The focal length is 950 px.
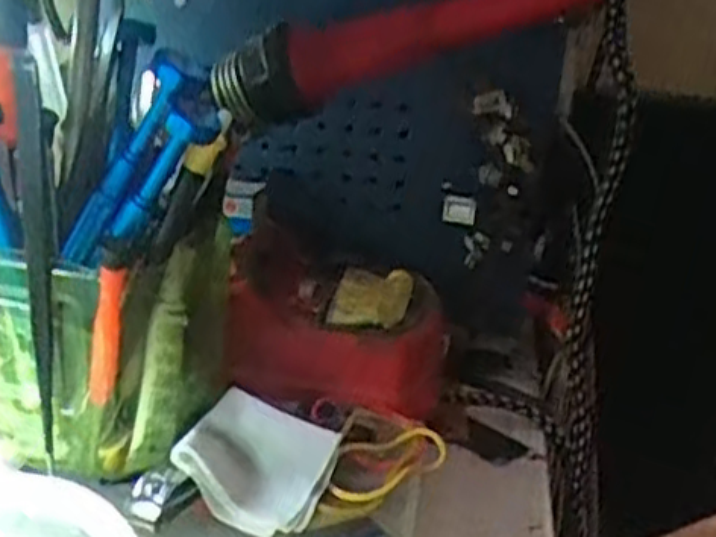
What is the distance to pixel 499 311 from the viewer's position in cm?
46.3

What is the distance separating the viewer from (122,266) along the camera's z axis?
282mm

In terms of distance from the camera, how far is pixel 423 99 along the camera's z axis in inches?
16.59

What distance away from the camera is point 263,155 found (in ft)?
1.486

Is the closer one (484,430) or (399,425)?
(399,425)

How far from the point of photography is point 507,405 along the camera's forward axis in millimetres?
432

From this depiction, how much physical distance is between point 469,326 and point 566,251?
241 mm

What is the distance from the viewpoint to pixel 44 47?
32.6cm

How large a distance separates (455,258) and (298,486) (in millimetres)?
172

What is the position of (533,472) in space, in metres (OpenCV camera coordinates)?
(0.074, 0.086, 0.401)

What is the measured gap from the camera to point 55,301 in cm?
28.6

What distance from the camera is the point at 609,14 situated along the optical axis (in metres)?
0.326

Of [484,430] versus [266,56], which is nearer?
[266,56]

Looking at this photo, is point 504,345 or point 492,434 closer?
point 492,434

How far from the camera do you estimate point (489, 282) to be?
457 mm

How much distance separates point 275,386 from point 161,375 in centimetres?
7.6

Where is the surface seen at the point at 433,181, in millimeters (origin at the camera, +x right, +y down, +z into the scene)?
(35, -40, 438)

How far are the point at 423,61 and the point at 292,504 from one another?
21.0 centimetres

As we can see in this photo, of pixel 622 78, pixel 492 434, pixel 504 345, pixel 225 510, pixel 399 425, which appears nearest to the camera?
pixel 225 510

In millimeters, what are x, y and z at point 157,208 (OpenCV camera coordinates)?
(-61, -18, 289)

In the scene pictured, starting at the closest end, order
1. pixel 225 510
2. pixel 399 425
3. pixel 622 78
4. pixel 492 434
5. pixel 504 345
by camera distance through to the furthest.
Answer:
pixel 225 510 → pixel 622 78 → pixel 399 425 → pixel 492 434 → pixel 504 345

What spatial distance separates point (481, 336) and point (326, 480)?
16.9cm

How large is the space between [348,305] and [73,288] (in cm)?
14.0
